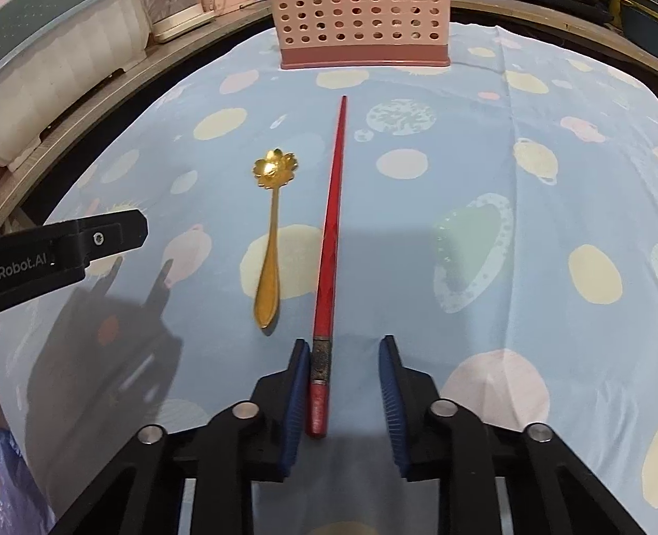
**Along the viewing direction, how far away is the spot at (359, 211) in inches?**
6.6 in

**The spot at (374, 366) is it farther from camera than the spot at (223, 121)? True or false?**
False

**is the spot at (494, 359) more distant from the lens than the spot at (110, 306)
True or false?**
False

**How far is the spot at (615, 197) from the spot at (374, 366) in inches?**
7.3 in

